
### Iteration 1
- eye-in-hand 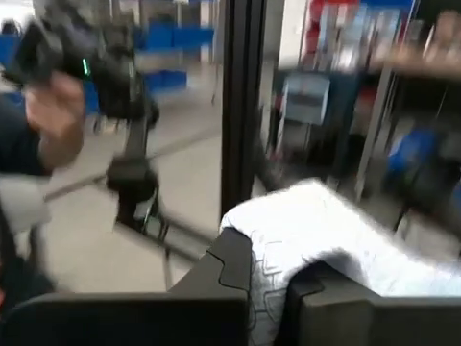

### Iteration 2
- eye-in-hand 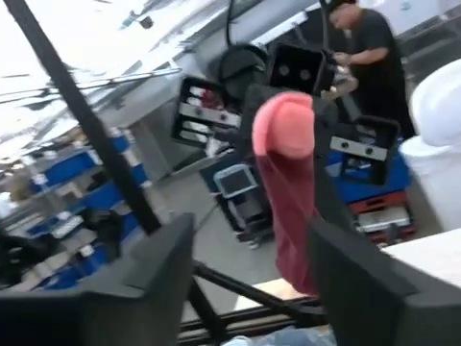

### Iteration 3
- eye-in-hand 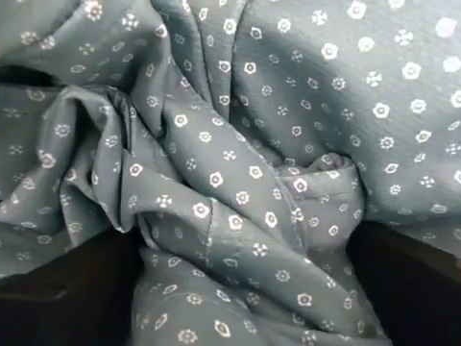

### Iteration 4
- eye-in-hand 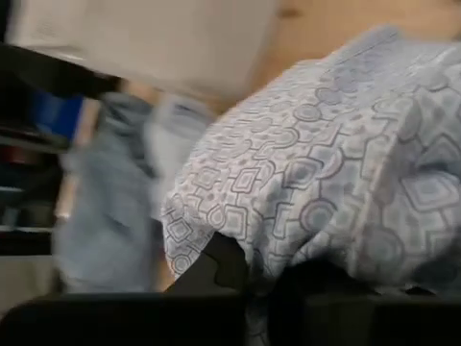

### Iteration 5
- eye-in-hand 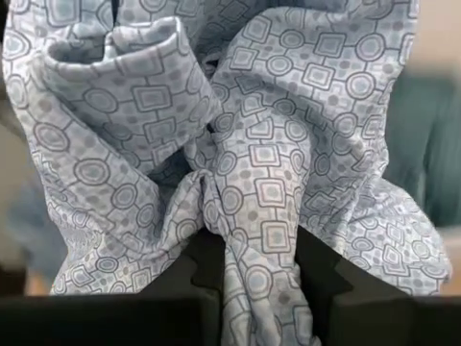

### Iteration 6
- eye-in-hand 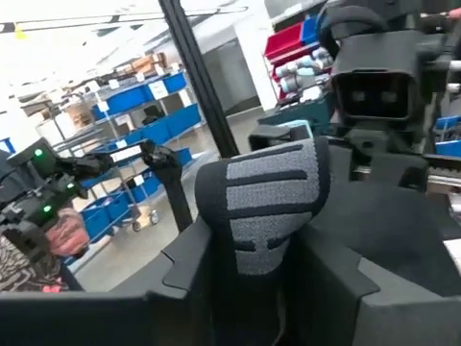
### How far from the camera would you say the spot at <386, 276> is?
0.2 ft

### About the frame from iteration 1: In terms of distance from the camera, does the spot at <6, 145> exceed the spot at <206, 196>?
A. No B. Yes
A

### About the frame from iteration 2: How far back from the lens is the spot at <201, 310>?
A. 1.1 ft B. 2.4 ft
B

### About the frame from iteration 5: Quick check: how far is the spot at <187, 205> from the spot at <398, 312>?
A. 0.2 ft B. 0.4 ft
A

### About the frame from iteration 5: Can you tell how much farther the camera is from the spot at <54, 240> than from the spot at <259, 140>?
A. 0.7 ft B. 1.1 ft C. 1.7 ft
B

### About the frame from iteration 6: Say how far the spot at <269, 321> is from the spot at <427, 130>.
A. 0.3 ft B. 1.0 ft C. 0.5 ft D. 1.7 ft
C

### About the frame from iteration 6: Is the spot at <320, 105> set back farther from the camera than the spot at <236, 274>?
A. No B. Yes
B

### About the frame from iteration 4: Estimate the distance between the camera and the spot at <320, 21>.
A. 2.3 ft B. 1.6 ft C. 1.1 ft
C

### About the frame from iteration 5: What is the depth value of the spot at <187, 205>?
0.3 ft

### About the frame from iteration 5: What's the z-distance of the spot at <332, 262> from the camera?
0.2 ft

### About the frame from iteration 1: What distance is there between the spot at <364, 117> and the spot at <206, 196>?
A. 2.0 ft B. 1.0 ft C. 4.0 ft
C

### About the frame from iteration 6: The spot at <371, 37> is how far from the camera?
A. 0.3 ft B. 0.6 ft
B

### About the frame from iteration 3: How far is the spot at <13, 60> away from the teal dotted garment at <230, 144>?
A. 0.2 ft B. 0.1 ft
A

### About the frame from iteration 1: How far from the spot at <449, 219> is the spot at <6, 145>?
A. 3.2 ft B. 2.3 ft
B

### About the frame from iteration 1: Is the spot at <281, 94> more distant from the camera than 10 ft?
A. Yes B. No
B

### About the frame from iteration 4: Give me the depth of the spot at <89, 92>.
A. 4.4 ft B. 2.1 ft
B

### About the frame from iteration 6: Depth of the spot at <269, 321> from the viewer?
0.3 ft

